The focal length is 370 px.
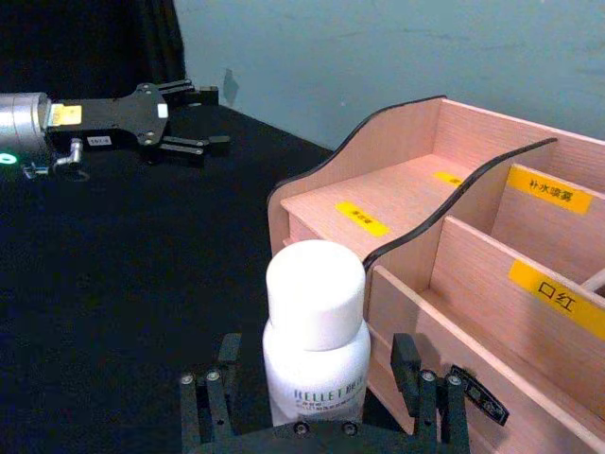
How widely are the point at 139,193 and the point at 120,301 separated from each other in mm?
207

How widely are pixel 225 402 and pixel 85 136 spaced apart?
0.926 ft

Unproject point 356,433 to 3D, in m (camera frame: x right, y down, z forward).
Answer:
(0.016, 0.057, 0.102)

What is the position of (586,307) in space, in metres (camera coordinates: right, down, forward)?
(0.134, 0.038, 0.172)

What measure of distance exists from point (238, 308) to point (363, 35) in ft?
1.232

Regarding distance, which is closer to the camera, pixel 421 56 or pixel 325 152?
pixel 421 56

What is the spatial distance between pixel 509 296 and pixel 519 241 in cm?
6.8

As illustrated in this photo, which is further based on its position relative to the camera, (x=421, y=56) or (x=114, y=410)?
(x=421, y=56)

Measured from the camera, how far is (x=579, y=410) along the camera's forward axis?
0.188 metres

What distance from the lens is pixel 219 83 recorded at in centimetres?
82.5

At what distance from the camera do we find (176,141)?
0.319m

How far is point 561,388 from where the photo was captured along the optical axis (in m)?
0.197

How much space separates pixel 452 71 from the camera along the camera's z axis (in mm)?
399

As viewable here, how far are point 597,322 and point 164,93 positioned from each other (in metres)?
0.373

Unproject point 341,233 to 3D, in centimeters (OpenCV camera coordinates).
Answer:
(2.9, 0.4, 25.8)

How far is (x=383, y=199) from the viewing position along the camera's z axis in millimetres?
296

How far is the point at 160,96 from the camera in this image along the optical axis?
35.1 centimetres

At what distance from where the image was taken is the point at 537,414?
5.74 inches

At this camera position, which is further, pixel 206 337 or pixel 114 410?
pixel 206 337

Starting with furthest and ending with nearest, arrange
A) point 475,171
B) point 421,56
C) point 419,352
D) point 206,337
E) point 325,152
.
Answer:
point 325,152
point 421,56
point 206,337
point 475,171
point 419,352

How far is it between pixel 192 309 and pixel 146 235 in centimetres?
13.8

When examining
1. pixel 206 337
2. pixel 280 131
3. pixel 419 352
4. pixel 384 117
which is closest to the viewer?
pixel 419 352

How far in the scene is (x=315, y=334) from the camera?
0.418 feet
